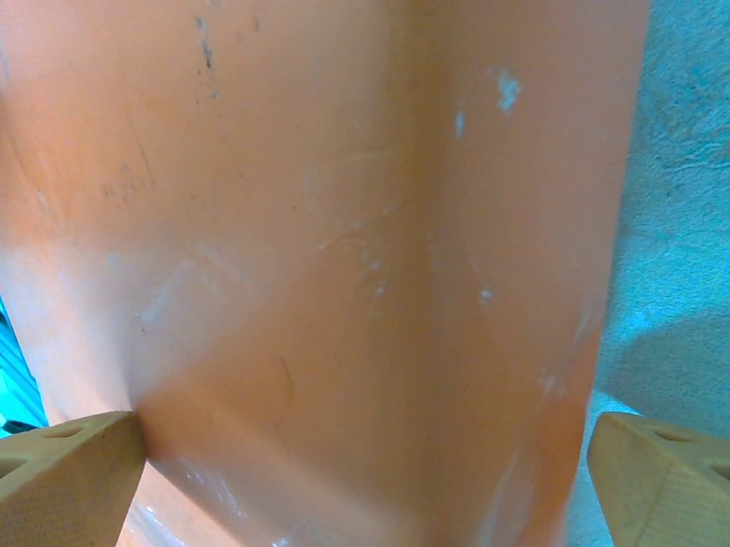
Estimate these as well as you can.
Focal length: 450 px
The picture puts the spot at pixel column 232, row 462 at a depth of 3.2in.
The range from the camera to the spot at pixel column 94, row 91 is 2.7in.
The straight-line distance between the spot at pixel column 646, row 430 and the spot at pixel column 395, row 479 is 2.0in.
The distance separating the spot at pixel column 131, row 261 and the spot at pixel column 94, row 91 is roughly 1.1in.
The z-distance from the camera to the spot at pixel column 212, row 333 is 2.8in.
